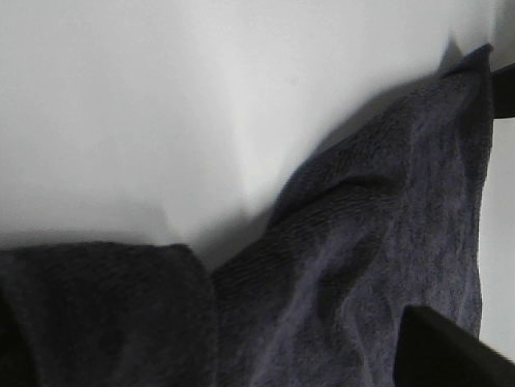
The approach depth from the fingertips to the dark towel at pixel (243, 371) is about 3 centimetres.
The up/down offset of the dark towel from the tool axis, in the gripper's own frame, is 3 centimetres down.
